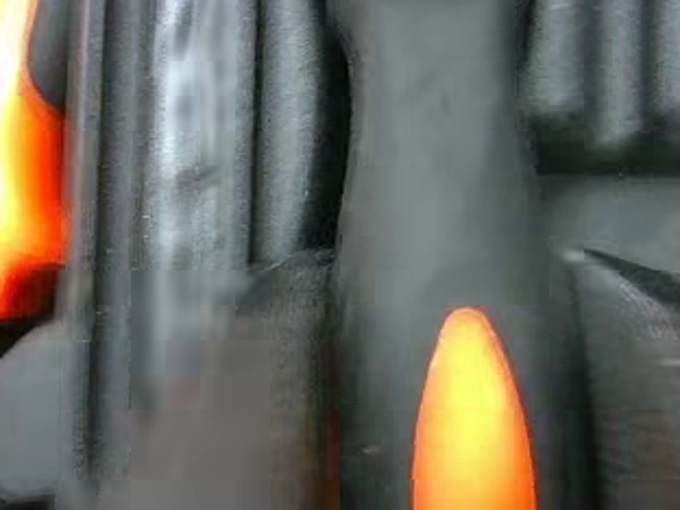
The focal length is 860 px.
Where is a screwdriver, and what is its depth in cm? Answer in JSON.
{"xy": [460, 502], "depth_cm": 7.2}
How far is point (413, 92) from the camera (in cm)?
8.6
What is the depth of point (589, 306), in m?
0.083
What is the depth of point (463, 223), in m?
0.081
